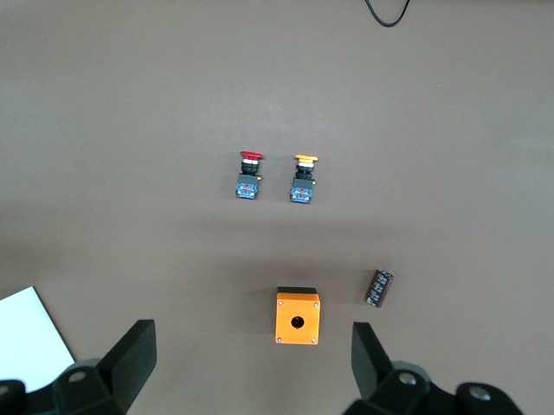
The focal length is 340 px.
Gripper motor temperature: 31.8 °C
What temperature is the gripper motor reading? The gripper motor is reading 31.8 °C.
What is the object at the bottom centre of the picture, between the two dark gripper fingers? It is an orange box with a round black hole in its face.
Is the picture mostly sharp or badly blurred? Mostly sharp
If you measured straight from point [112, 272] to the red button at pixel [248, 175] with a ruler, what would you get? roughly 31.4 centimeters
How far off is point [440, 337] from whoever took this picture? roughly 62.9 centimeters
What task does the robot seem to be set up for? Possibly assembling a push-button box
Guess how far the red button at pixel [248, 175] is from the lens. roughly 56.1 centimeters
